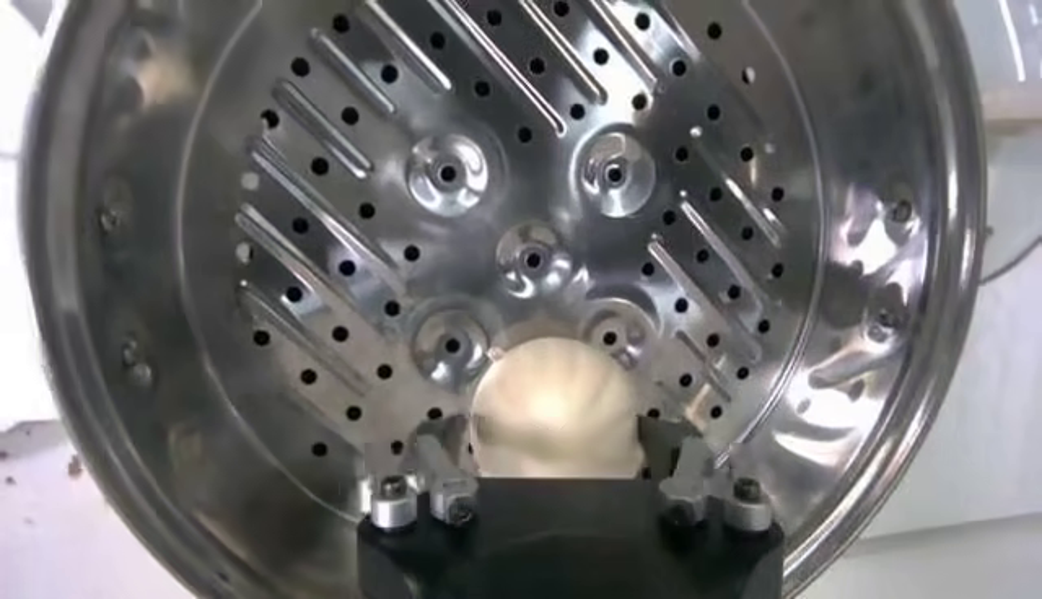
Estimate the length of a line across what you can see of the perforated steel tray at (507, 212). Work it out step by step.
Actual size ≈ 37.1 cm
Edge pixels: (36, 298), (971, 298)
Size in pixels = 971 - 36 = 935 px
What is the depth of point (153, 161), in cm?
20.9
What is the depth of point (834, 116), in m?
0.246
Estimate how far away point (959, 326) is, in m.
0.239
